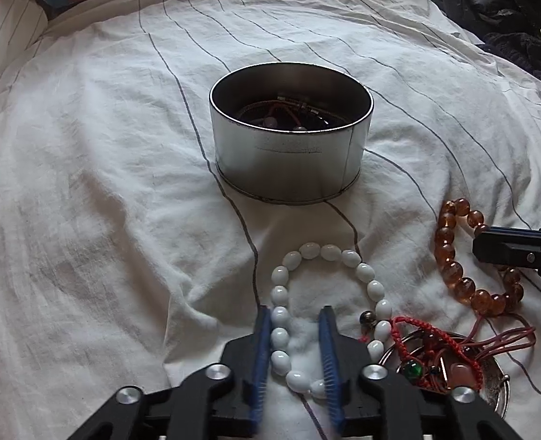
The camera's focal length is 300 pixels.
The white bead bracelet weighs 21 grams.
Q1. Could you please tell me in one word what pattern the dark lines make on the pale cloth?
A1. Stripes

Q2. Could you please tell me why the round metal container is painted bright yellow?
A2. It's actually silver, not yellow.

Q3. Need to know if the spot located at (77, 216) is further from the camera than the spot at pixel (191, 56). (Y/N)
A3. N

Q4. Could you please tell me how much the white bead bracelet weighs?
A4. 21 grams

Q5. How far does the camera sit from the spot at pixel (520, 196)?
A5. 7.0 inches

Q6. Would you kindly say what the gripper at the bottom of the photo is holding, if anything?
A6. The gripper doesn't appear to be holding anything, though its open fingers are close to the white bead bracelet.

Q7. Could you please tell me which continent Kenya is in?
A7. Kenya is in Africa.

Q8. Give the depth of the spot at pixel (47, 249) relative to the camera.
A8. 4.7 inches

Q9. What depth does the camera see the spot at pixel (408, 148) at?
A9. 7.5 inches

